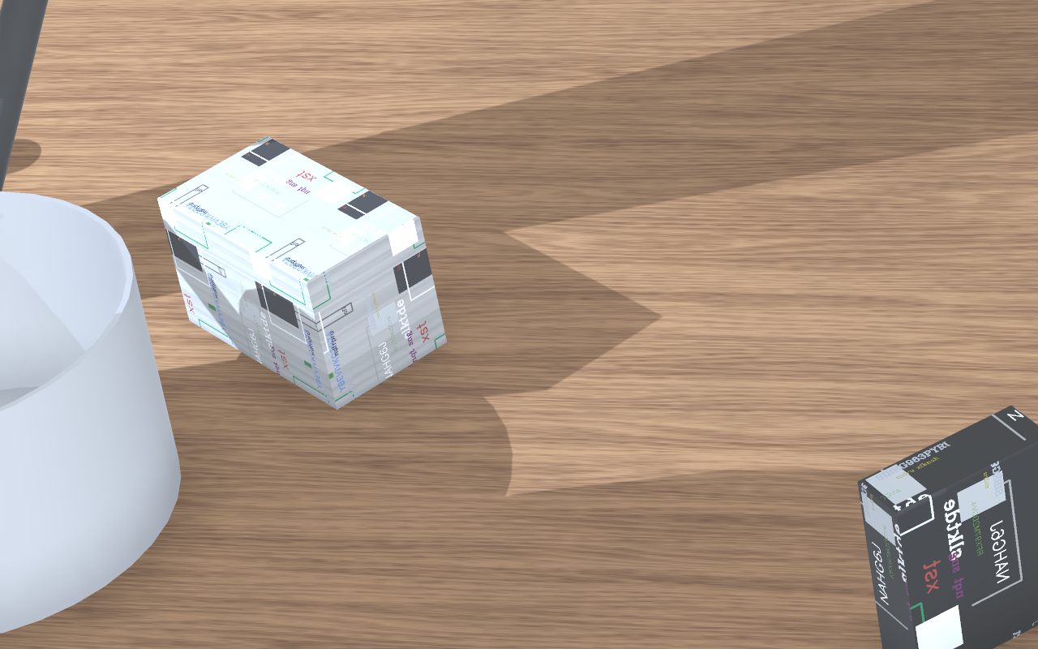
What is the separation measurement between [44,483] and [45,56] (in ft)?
1.69

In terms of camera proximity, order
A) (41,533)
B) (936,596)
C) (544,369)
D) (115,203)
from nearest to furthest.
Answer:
(936,596)
(41,533)
(544,369)
(115,203)

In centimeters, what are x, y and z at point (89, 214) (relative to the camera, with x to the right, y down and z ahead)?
(-20.0, -5.1, 183.4)

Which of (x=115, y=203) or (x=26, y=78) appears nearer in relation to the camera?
(x=26, y=78)

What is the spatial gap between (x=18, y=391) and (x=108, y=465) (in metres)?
0.17

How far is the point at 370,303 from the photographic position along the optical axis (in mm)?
1860

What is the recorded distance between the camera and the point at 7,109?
191.3 cm

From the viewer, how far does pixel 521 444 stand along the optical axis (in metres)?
1.82

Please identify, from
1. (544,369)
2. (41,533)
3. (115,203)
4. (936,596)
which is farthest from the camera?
(115,203)

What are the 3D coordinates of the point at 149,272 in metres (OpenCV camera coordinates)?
(-0.188, -0.026, 2.000)

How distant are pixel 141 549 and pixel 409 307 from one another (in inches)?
7.11

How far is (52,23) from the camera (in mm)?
2234

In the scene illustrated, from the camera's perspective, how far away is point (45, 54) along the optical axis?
7.233 feet

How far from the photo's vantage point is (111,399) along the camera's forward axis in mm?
1759

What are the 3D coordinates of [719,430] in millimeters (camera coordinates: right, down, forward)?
(92, 49, 1807)

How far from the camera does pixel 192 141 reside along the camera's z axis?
6.889 feet

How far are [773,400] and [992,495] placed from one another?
8.98 inches

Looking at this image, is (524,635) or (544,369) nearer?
(524,635)

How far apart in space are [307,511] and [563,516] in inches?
4.83

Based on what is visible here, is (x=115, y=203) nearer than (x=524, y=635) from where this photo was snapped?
No

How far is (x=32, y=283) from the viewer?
6.193 ft

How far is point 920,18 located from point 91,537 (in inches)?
22.41

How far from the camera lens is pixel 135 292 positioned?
178.7 centimetres
